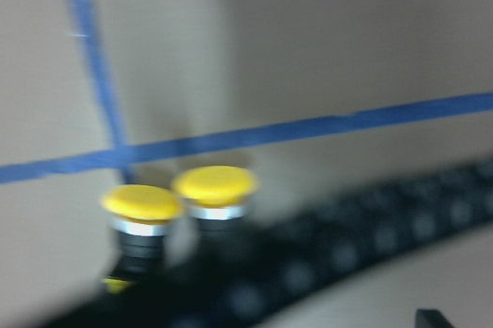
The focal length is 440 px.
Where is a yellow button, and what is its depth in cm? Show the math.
Pixel: (214, 186)
Opposite edges: (172, 186), (257, 186)
Size in pixels = 257 − 172 = 85 px
Real size ≈ 4.7 cm
Distance = focal length × real size / size in pixels = 440 × 4.7 / 85 = 24.3 cm
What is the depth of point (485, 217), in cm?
24.4
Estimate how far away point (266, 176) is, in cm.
24.1
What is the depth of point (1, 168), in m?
0.243
